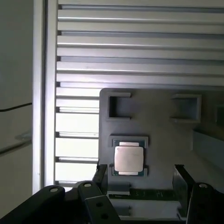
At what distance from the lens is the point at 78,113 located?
0.968 feet

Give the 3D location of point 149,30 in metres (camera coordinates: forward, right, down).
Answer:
(0.280, 0.058, -0.125)

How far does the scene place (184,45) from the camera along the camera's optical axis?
0.275 metres

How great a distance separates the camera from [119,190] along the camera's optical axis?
264 millimetres

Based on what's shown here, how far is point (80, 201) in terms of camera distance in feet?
0.325

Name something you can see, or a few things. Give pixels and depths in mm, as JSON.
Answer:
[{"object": "cpu", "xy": [128, 159], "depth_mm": 267}]

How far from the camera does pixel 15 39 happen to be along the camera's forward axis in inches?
46.41

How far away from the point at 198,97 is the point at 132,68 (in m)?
0.107

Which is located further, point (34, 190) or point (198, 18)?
point (34, 190)

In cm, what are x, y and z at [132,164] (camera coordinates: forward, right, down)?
(26.7, 3.0, 7.7)

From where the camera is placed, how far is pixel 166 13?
27.7cm

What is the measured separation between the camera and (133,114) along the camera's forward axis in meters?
0.279

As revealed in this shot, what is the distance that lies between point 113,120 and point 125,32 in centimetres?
14.0

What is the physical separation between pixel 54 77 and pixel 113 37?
0.111 meters

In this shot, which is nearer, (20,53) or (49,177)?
(49,177)

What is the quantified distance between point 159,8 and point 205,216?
0.947 feet

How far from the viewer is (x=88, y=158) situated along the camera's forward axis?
0.296 m

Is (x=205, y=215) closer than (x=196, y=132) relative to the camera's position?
Yes
